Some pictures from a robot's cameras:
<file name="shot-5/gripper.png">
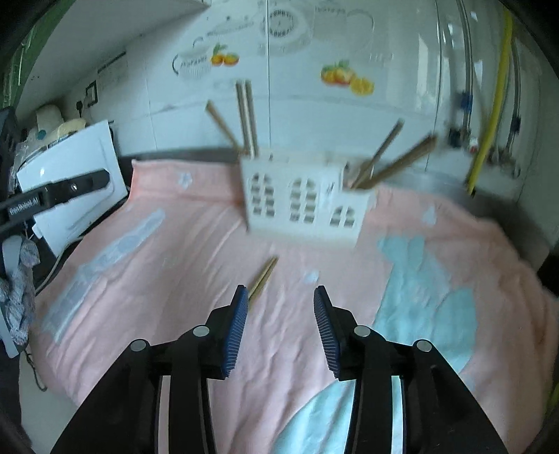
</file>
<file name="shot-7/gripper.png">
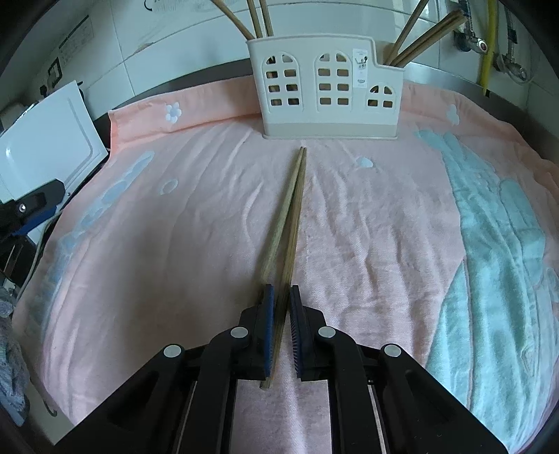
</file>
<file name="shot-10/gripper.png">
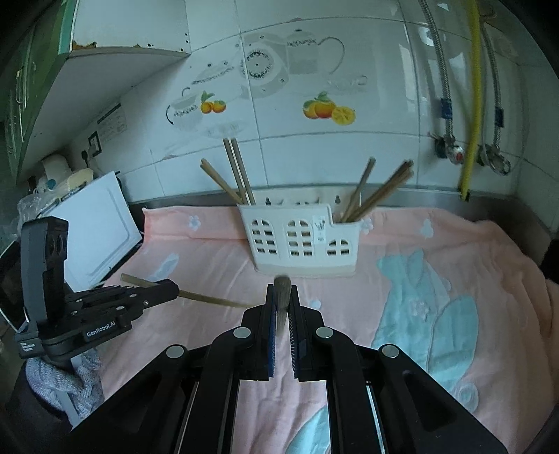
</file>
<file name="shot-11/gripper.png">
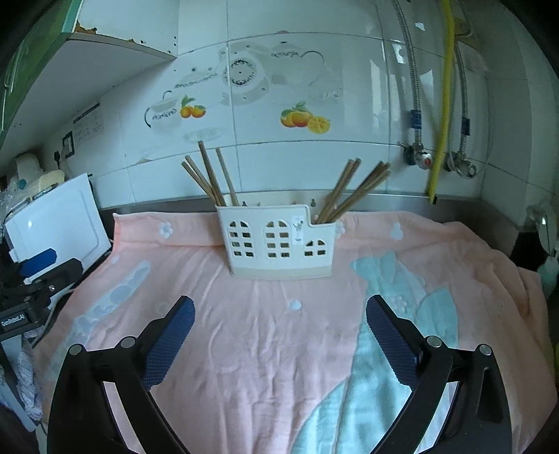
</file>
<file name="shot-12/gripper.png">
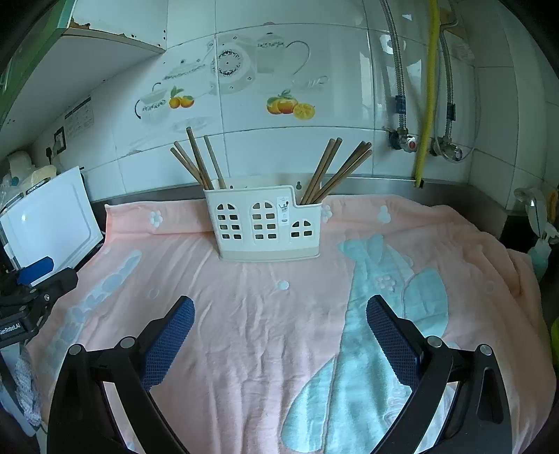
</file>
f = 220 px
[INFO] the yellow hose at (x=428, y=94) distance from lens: 30 cm
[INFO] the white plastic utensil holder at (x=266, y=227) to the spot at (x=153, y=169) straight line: 35 cm
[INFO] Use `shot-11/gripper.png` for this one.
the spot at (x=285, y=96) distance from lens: 36 cm
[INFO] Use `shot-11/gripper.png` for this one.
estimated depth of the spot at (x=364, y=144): 39 cm
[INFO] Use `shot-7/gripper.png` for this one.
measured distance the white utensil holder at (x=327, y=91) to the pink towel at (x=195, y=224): 21 cm
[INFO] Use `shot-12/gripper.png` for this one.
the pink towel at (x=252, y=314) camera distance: 29 cm
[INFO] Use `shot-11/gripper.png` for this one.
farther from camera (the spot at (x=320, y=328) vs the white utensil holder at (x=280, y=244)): The white utensil holder at (x=280, y=244)
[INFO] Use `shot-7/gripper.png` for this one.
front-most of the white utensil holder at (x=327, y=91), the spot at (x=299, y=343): The spot at (x=299, y=343)
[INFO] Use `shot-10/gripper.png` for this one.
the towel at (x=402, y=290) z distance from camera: 31 cm
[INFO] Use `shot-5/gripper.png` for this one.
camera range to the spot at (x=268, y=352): 21 cm
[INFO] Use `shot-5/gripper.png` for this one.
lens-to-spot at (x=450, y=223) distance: 35 cm
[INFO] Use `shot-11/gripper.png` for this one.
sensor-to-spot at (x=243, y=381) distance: 22 cm
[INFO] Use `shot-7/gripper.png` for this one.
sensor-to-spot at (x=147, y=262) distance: 16 cm
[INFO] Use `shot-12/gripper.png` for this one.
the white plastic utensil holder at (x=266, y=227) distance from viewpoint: 36 cm
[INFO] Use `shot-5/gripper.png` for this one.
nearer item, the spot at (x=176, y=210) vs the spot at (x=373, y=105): The spot at (x=373, y=105)
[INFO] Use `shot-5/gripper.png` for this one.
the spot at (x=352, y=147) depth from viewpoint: 38 cm
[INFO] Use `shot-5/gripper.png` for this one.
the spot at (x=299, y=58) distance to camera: 29 cm
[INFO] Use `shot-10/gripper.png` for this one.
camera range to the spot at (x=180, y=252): 51 cm
